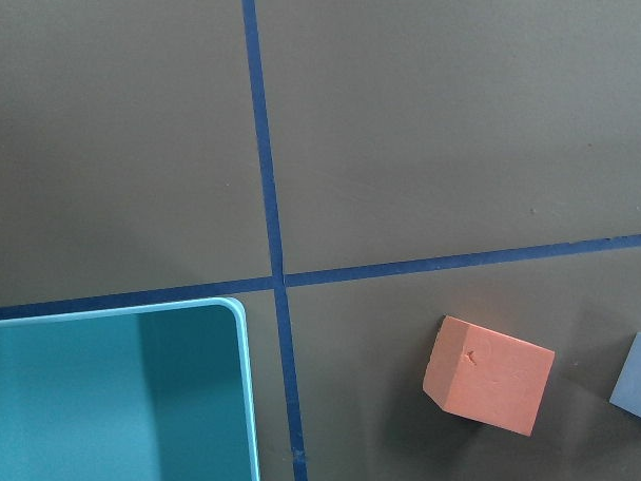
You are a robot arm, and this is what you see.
How far into the scene is the surface at (74, 158), counting from the camera, in centimetres? Digits only.
37.1
For this photo, is the surface at (565, 187) or the surface at (521, 385) closer to the camera?
surface at (521, 385)
Is the surface at (211, 310) out past 80 cm from the camera?
no
Taking 78 cm as the threshold, is the surface at (193, 203) beyond it from the camera?
no
Give the depth of the surface at (222, 87) relative to the camera. (in centimetres) Digits only.
37.9
Is the surface at (256, 319) less than 20 cm out from the lens?
no
